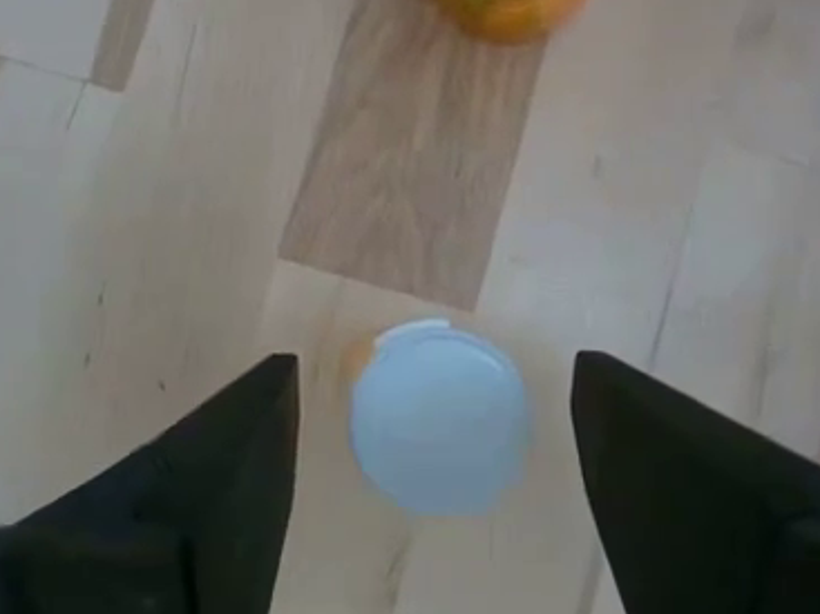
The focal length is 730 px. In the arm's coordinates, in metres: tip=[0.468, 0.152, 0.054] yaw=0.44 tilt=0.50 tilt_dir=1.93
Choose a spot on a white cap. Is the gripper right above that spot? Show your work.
White cap: at (441, 425)
Where the gripper would land: (418, 374)
Error right in the picture ~ 0.001 m
Error up in the picture ~ -0.006 m
Picture right, in the arm's axes = (cos(yaw), sin(yaw)) = (cos(0.44), sin(0.44)) = (0.905, 0.426)
Picture up, in the arm's axes = (-sin(yaw), cos(yaw)) = (-0.426, 0.905)
Move = error right * picture right + error up * picture up = 0.001 * (0.905, 0.426) + (-0.006) * (-0.426, 0.905) = (0.003, -0.005) m
Goal = tip + move = (0.468, 0.152) + (0.003, -0.005) = (0.471, 0.147) m
Distance to move = sqrt(0.003**2 + (-0.005)**2) = 0.006 m
Lined up (within 0.02 m)? 0.006 < 0.02, so yes
